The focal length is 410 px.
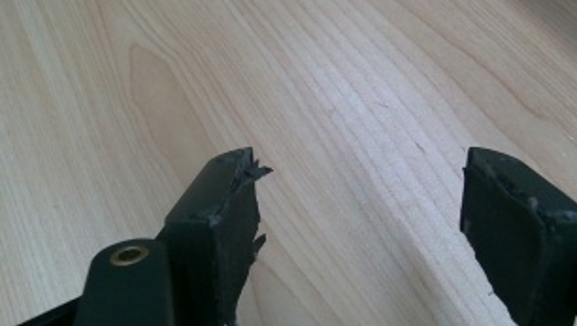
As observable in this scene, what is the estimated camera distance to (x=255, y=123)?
0.183 metres

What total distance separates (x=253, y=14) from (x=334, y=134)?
0.080 meters

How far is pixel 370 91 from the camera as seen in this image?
0.177m

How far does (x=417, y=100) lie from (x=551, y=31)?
68mm

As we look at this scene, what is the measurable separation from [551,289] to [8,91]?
0.818 feet

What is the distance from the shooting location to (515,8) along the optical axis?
6.96 inches

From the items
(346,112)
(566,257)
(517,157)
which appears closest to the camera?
(566,257)

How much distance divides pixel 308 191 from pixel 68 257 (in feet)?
0.340

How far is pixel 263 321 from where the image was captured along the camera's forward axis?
0.501ft

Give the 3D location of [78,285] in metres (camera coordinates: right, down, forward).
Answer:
(-0.084, 0.049, 0.174)

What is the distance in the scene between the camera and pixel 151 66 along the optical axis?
20.7cm

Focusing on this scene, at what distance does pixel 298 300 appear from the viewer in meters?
0.153

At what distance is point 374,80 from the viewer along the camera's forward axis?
0.179m

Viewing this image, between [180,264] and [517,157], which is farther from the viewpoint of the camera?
[517,157]

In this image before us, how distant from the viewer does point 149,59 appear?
8.24 inches

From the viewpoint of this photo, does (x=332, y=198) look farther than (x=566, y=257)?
Yes

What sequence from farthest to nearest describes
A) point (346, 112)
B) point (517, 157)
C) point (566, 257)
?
point (346, 112) > point (517, 157) > point (566, 257)

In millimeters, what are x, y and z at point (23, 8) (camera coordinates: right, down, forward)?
(-147, -87, 241)

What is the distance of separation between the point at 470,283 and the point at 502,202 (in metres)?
0.075

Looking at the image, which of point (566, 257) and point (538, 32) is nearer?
point (566, 257)

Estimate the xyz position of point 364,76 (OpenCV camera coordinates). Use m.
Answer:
(0.034, -0.039, 0.180)

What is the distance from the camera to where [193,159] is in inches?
7.23

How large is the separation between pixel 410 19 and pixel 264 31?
2.75 inches
